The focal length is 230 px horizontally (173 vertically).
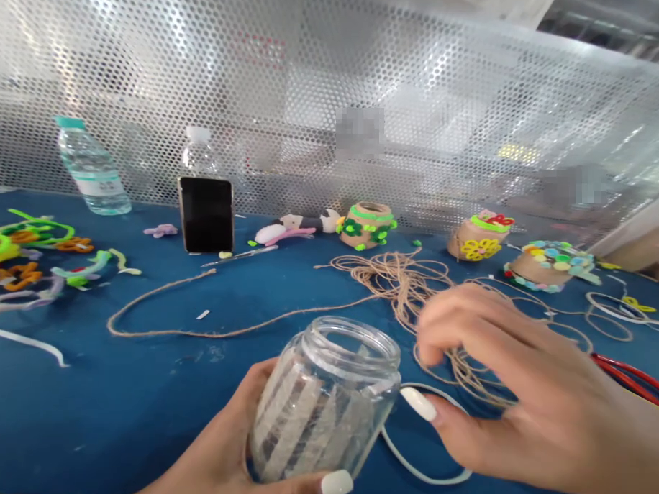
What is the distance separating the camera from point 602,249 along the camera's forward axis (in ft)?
2.314

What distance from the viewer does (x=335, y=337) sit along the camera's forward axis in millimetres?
202

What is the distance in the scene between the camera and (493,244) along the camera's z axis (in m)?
0.487

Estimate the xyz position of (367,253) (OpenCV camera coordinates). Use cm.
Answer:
(8.7, 1.9, 51.4)

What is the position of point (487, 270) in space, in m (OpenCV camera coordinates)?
(0.363, 0.071, 0.524)

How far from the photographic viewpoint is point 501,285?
1.504 ft

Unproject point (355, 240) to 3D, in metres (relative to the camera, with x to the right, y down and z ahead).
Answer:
(0.054, -0.018, 0.479)

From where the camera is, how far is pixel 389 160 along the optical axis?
1.432 m

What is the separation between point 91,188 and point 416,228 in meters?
0.734

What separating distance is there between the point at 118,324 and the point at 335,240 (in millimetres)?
396

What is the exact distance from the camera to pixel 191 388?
0.210m

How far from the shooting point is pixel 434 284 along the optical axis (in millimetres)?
421

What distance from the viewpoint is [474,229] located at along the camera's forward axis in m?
0.498

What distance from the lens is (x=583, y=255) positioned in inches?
16.50
